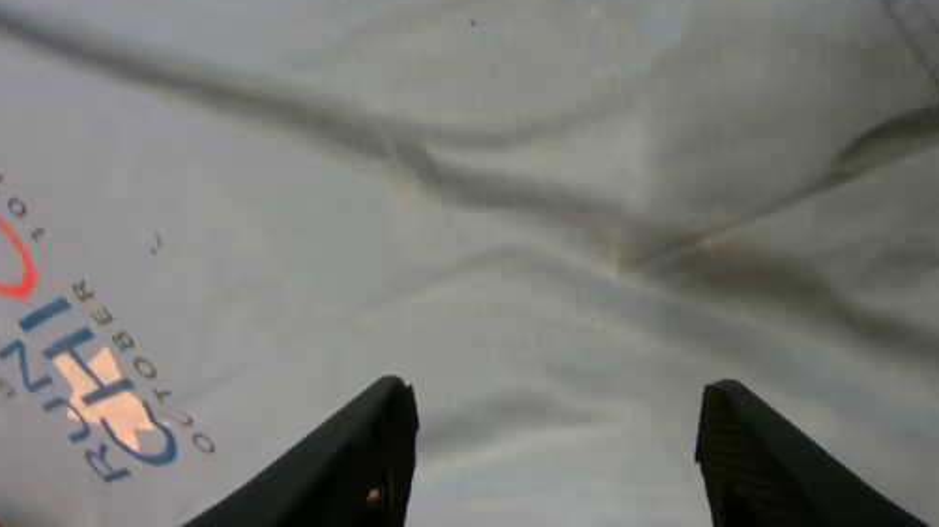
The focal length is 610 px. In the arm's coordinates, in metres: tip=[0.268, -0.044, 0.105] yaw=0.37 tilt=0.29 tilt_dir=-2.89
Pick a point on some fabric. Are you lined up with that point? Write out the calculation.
Fabric: at (550, 133)
Spot straight below the gripper: (659, 165)
Offset right in the picture ≈ -0.036 m
Offset up in the picture ≈ 0.007 m
Picture right, in the arm's axes = (cos(yaw), sin(yaw)) = (cos(0.37), sin(0.37)) = (0.932, 0.362)
Picture up, in the arm's axes = (-sin(yaw), cos(yaw)) = (-0.362, 0.932)
Move = offset right * picture right + offset up * picture up = -0.036 * (0.932, 0.362) + 0.007 * (-0.362, 0.932) = (-0.036, -0.007) m
Target = tip + move = (0.268, -0.044) + (-0.036, -0.007) = (0.232, -0.051) m
Length of the move = sqrt((-0.036)^2 + (-0.007)^2) = 0.037 m
Lined up (within 0.02 m)? 0.037 >= 0.02, so no
